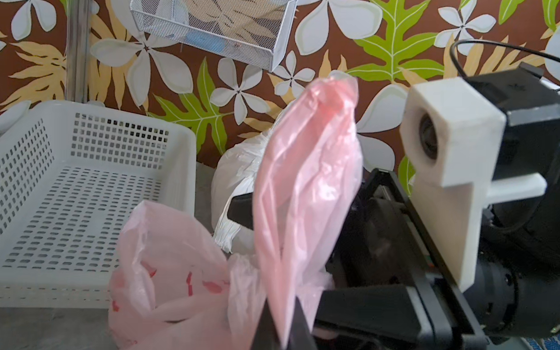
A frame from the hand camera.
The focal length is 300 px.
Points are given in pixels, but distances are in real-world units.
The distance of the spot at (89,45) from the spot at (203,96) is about 295 millimetres.
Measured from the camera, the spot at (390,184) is 188 millimetres away.
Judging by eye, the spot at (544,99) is 97 millimetres from the camera.
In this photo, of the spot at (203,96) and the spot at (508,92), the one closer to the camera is the spot at (508,92).
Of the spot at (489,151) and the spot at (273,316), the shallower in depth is the spot at (273,316).
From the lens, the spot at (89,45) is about 694 millimetres away.
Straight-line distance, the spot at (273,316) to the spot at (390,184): 132 millimetres.
